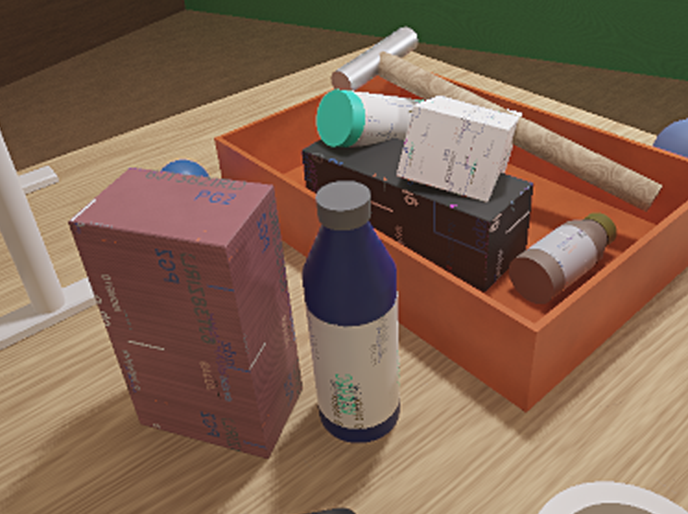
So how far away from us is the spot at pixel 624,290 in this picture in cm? 48.5 centimetres
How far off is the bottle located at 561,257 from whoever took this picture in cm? 52.0 centimetres
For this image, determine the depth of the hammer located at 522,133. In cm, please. 58.1 centimetres
